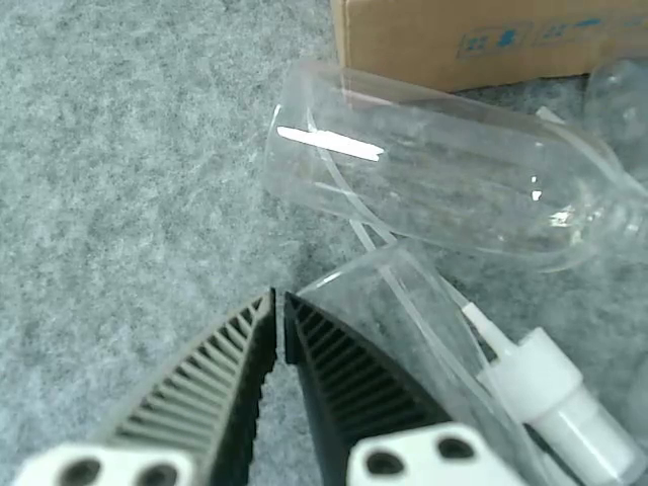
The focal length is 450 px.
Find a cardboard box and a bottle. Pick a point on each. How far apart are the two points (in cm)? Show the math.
Cardboard box: pixel (441, 45), depth: about 13.9 cm
Bottle: pixel (449, 171), depth: about 14.9 cm
Gap across the image: about 3.7 cm
Depth gap = 14.9 - 13.9 = 1.0 cm
Distance = sqrt(gap across the image^2 + depth gap^2) = sqrt(3.7^2 + 1.0^2) = 3.8 cm
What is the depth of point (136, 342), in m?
0.166
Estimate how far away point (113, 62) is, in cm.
19.2
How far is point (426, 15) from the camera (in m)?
0.125
